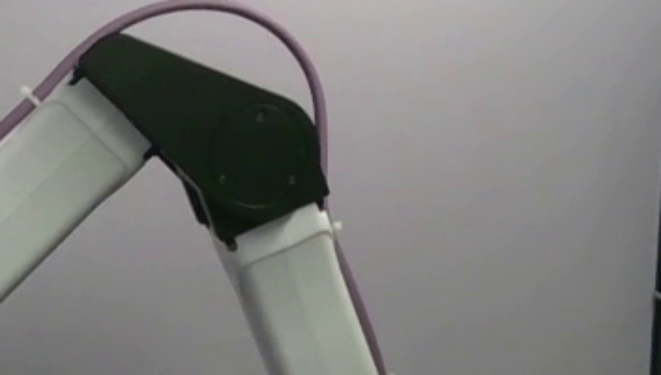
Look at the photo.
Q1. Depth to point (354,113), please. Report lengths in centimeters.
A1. 78.3 cm

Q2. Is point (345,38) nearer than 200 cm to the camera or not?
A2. yes

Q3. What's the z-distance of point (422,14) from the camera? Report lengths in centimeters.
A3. 77.2 cm

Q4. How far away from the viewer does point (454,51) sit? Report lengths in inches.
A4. 30.5 in

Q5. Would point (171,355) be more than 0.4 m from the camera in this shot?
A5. yes

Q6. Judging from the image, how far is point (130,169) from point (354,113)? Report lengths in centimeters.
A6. 42.5 cm

